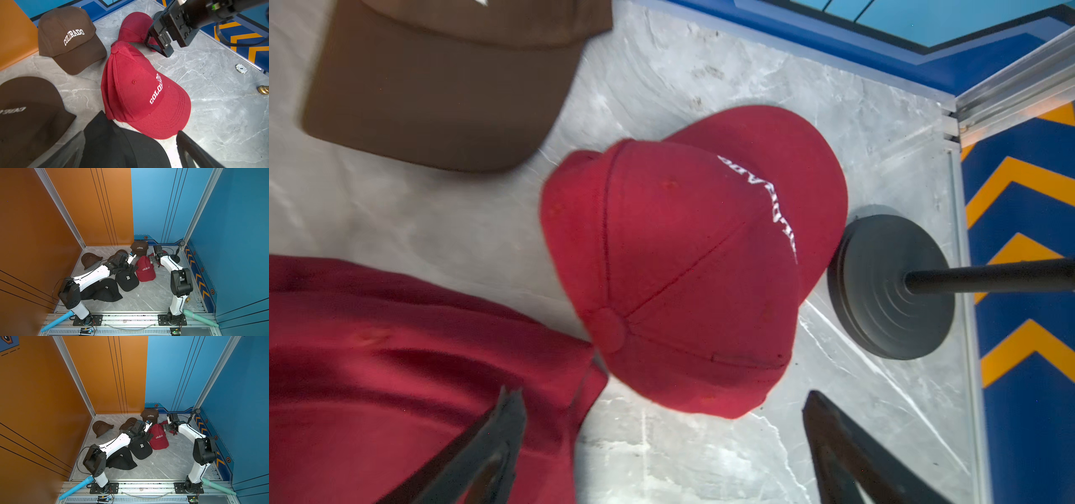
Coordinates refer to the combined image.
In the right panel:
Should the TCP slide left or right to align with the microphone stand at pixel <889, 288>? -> The answer is right.
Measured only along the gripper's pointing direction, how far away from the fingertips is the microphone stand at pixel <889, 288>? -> 5.0 inches.
